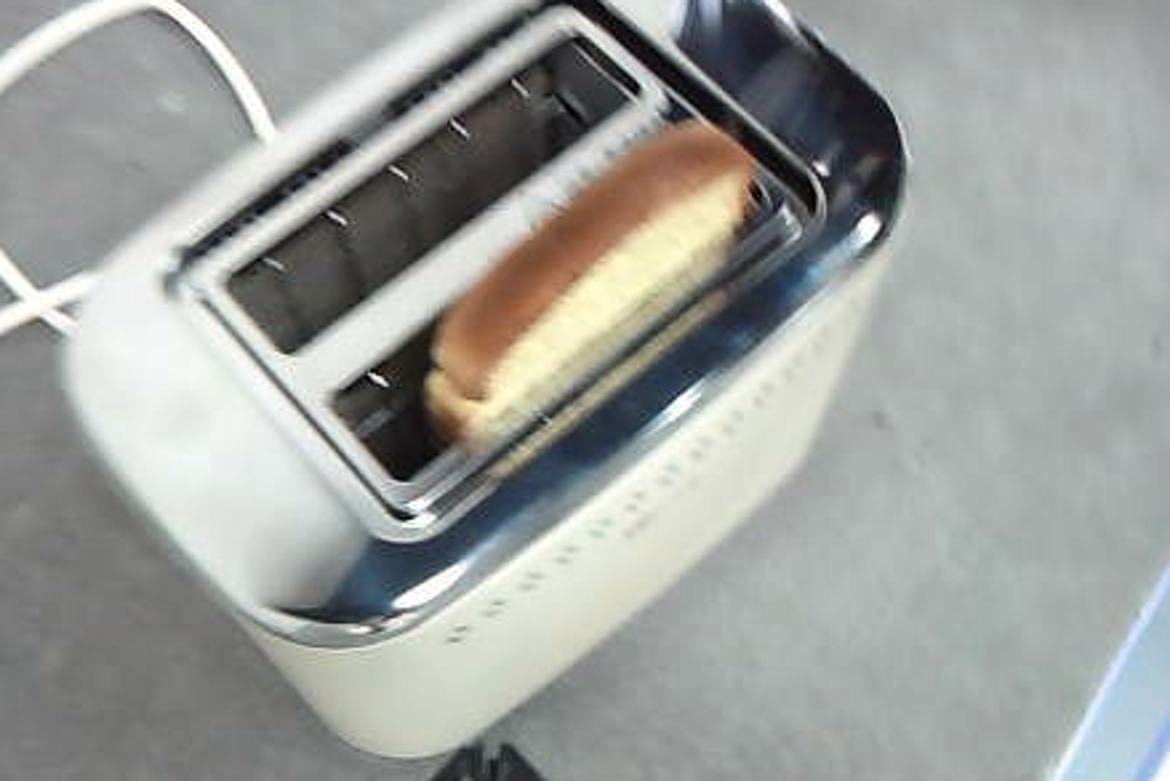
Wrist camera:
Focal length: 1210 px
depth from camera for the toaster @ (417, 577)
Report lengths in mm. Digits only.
320
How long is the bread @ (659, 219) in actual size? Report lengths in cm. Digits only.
11.2
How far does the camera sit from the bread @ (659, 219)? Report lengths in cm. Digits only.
31.3
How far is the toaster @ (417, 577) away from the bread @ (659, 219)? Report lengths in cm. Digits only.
11.2
